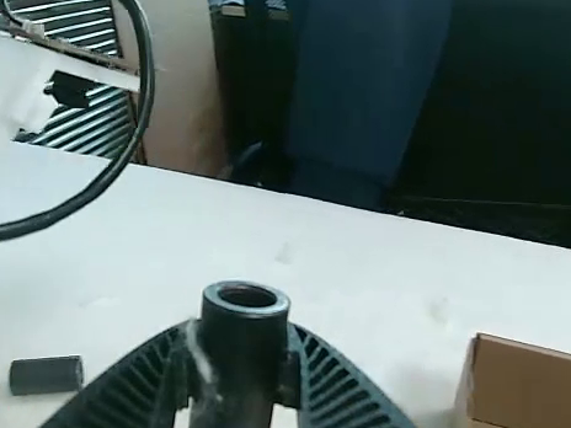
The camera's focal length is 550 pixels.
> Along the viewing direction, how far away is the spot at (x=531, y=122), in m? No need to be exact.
0.62 m
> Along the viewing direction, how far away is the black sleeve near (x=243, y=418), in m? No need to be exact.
0.12 m
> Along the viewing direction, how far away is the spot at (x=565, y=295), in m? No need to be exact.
0.40 m
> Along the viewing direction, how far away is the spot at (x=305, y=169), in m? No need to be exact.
0.55 m
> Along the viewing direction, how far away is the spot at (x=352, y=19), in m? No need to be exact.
0.49 m
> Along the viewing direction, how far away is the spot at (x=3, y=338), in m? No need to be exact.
0.32 m
